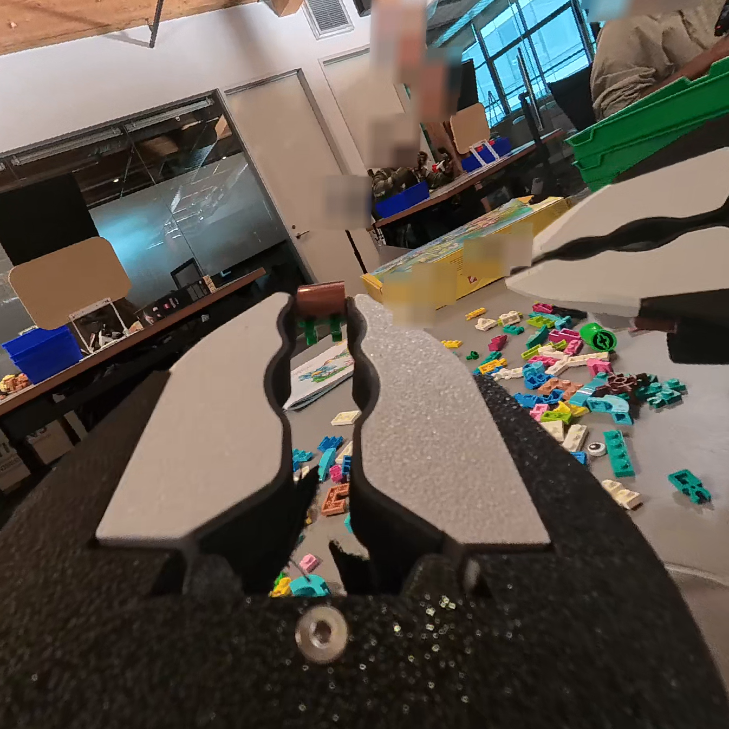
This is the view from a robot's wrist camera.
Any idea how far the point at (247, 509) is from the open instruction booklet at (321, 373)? 0.47 m
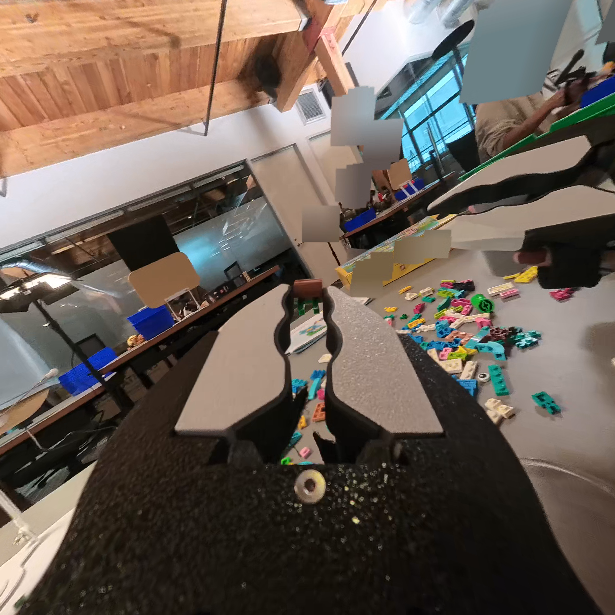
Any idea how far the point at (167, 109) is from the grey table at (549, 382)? 4.70 m
